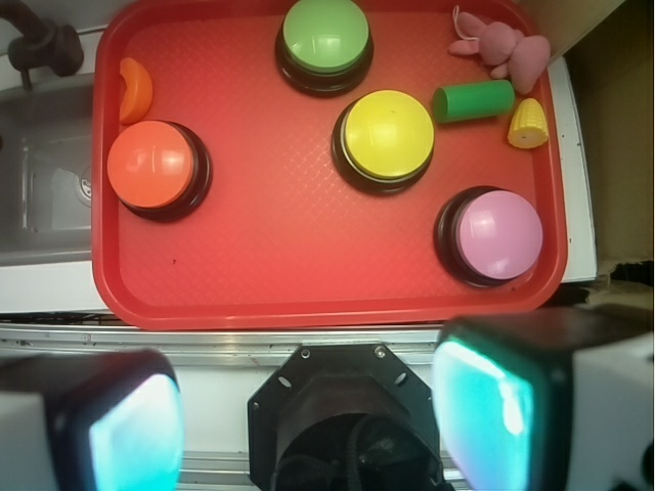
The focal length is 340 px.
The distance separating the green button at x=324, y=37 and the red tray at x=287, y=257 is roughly 0.190 m.
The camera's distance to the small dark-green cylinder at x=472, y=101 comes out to 0.276 m.
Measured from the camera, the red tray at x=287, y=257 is 0.304 m away.
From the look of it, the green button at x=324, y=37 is 0.275 m from the camera.
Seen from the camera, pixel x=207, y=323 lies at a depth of 0.293 m.
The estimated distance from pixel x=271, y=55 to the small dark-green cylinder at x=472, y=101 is 0.186 m.
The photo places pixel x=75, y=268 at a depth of 0.308 m.
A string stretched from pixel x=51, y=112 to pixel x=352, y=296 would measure 0.348 m.
